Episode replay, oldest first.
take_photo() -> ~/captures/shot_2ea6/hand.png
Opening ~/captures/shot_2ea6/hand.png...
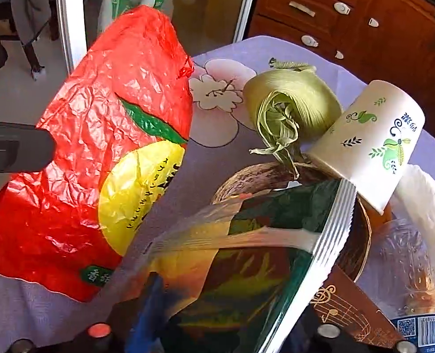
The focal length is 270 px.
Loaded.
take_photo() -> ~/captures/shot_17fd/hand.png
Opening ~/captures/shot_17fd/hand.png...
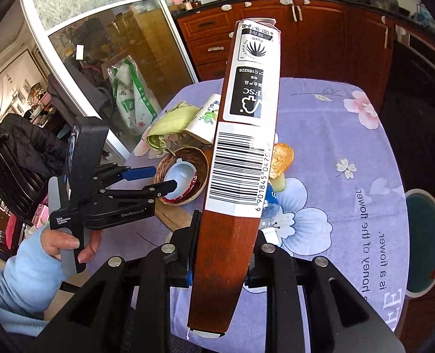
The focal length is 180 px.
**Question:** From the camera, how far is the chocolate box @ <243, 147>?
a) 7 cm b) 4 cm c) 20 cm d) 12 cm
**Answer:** a

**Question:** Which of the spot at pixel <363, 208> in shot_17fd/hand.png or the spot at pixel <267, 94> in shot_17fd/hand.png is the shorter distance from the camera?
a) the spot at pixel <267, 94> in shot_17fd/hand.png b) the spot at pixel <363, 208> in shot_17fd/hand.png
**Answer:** a

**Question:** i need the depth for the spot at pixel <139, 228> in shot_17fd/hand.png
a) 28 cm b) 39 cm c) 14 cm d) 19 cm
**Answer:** a

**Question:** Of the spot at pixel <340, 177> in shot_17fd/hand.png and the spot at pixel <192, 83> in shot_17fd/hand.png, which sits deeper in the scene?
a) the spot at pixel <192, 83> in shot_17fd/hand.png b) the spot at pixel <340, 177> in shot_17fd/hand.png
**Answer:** a

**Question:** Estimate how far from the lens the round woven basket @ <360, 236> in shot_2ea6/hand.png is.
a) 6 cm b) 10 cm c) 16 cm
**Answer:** c

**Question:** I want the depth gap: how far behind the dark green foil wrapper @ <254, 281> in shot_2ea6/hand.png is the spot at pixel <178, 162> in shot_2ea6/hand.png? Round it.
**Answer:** 7 cm

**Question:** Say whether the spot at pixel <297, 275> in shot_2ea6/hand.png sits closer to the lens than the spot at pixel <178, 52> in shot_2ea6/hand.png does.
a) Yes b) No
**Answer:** a

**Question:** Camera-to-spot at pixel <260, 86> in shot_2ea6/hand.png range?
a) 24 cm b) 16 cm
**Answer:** b

